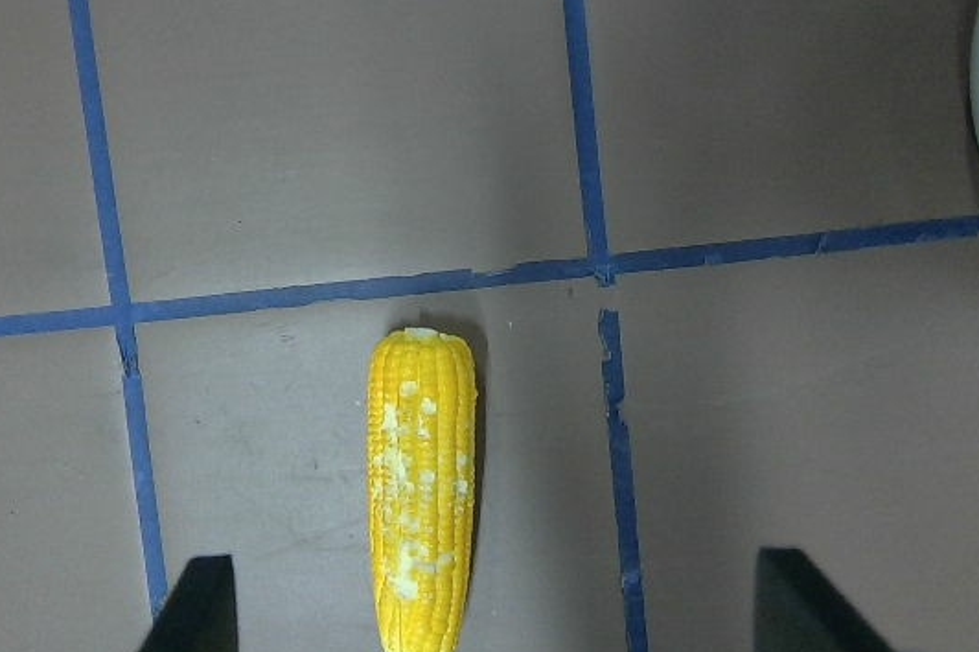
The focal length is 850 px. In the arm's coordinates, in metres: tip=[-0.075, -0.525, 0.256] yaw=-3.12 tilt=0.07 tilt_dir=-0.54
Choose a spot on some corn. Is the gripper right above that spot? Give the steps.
Corn: at (424, 369)
Spot straight below the gripper: (481, 347)
Gap right in the image ≈ -0.025 m
Gap up in the image ≈ -0.002 m
Image right, in the arm's axes = (cos(yaw), sin(yaw)) = (cos(-3.12), sin(-3.12)) = (-1.000, -0.022)
Image up, in the arm's axes = (-sin(yaw), cos(yaw)) = (0.022, -1.000)
Move = gap right * image right + gap up * image up = -0.025 * (-1.000, -0.022) + (-0.002) * (0.022, -1.000) = (0.025, 0.003) m
Target = tip + move = (-0.075, -0.525) + (0.025, 0.003) = (-0.050, -0.522) m
Length of the move = sqrt(0.025^2 + 0.003^2) = 0.025 m
Lined up (within 0.02 m)? 0.025 >= 0.02, so no
